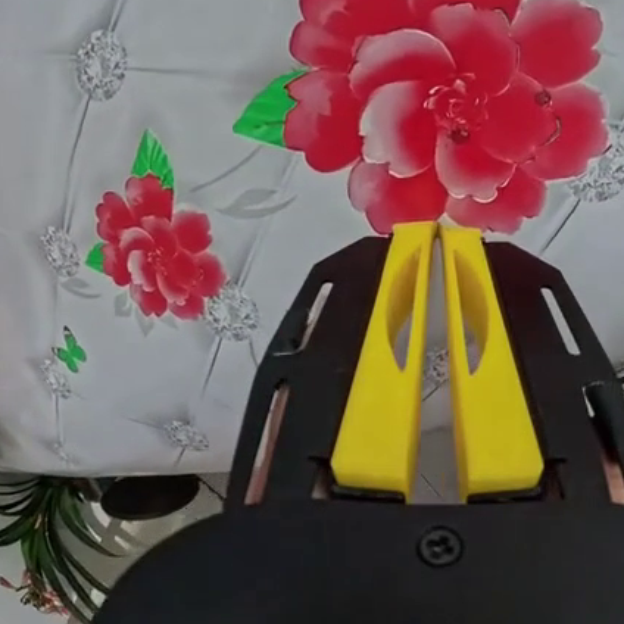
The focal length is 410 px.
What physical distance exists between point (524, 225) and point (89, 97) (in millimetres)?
254

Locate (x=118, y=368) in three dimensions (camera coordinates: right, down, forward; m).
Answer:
(-0.153, 0.048, 0.320)

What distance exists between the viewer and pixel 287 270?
0.756ft

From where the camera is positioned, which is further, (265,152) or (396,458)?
(265,152)

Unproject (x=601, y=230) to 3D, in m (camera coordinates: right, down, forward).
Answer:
(0.143, -0.037, 0.169)

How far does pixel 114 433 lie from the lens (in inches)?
14.79

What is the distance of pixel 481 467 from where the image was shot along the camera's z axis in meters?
0.063

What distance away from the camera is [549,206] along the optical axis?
0.171m

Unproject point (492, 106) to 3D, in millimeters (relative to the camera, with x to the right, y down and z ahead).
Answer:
(77, -91, 156)

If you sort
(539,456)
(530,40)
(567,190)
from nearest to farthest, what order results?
(539,456) < (530,40) < (567,190)

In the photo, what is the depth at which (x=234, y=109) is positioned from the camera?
0.191 m

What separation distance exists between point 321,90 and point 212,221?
0.309 feet

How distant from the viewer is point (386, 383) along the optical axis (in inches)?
3.12

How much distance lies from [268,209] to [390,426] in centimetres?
16.4

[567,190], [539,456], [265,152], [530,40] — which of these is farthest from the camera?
[265,152]

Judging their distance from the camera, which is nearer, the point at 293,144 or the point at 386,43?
the point at 386,43

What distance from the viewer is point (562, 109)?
0.477ft

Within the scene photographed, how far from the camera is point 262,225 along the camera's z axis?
0.221m

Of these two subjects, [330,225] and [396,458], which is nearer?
[396,458]

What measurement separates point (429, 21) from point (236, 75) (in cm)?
9.6

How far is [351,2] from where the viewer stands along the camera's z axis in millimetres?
149

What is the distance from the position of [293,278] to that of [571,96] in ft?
0.564

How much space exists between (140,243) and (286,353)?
19.9 cm
